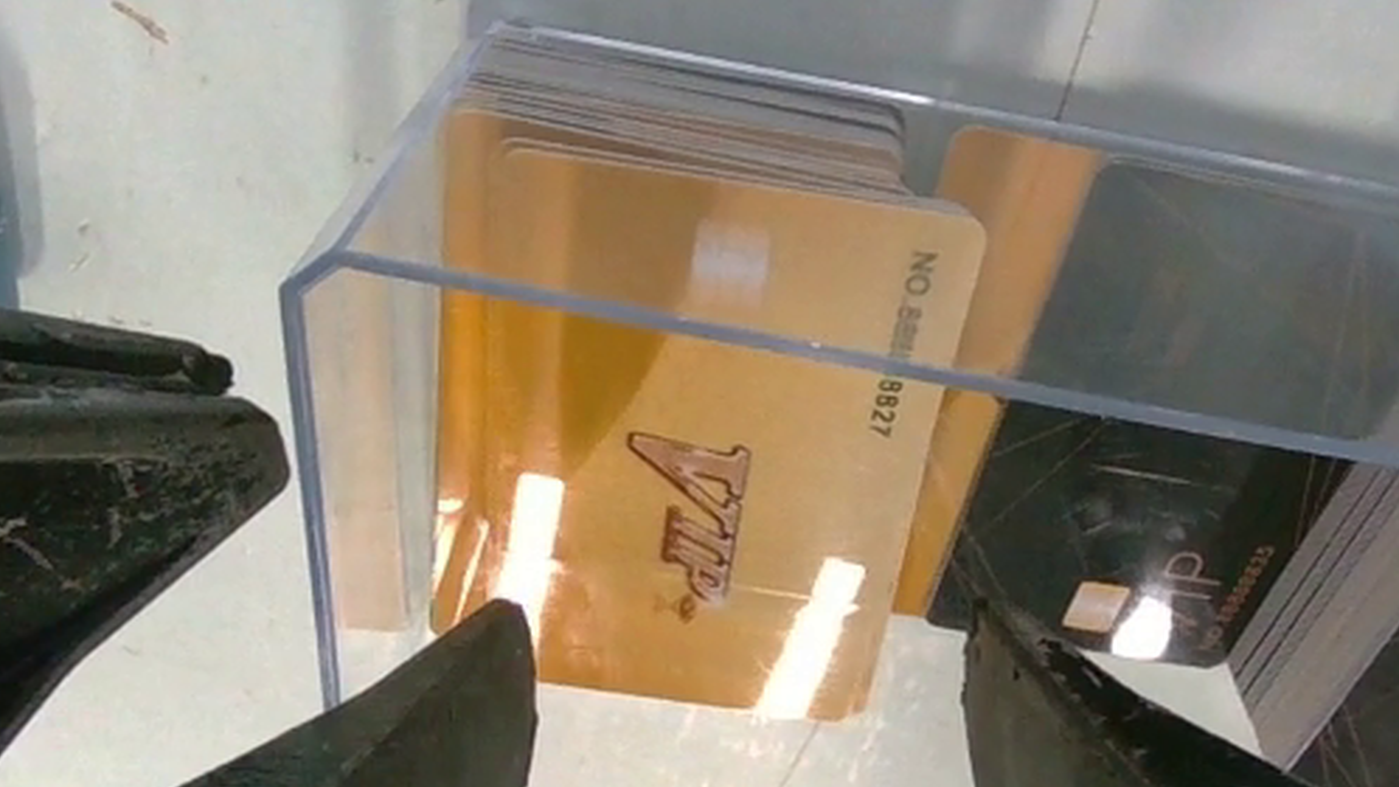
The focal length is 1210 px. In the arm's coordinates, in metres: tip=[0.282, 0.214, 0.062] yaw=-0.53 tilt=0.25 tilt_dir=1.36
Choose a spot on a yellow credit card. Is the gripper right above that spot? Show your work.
Yellow credit card: at (695, 467)
Where the gripper would land: (757, 537)
Offset right in the picture ≈ -0.008 m
Offset up in the picture ≈ 0.012 m
Picture right, in the arm's axes = (cos(yaw), sin(yaw)) = (cos(-0.53), sin(-0.53)) = (0.863, -0.506)
Picture up, in the arm's axes = (-sin(yaw), cos(yaw)) = (0.506, 0.863)
Move = offset right × picture right + offset up × picture up = -0.008 × (0.863, -0.506) + 0.012 × (0.506, 0.863) = (-0.001, 0.014) m
Target = tip + move = (0.282, 0.214) + (-0.001, 0.014) = (0.281, 0.228) m
Length of the move = √((-0.001)² + 0.014²) = 0.014 m
Lined up (within 0.02 m)? 0.014 < 0.02, so yes
